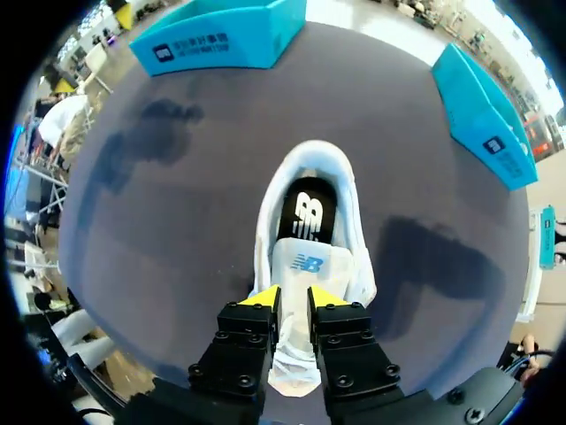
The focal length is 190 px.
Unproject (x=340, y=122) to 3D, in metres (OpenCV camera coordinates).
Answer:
(0.072, -0.150, 0.261)

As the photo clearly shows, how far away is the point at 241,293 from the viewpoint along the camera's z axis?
0.221m

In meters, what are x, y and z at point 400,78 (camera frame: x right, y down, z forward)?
(0.245, -0.326, 0.292)

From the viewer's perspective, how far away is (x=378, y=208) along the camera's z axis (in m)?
0.244

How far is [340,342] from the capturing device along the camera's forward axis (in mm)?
66

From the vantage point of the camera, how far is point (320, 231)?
0.176 m

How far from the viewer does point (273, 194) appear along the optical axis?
15.2 centimetres

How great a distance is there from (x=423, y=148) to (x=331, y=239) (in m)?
0.261

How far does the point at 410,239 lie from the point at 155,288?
1.309 ft

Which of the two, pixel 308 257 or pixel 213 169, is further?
pixel 213 169

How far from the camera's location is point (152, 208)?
0.756 feet

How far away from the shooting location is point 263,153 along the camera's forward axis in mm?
248

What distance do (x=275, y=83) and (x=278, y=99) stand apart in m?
0.044

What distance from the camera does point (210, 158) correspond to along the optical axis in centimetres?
24.4

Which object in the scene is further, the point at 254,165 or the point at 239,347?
the point at 254,165

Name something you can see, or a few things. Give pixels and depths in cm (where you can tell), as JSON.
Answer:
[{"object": "black insole", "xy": [309, 212]}, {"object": "shoe tongue", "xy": [306, 264], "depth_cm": 12.8}]

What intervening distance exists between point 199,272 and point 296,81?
34.8cm

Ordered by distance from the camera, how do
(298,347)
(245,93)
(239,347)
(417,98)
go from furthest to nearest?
(417,98), (245,93), (298,347), (239,347)
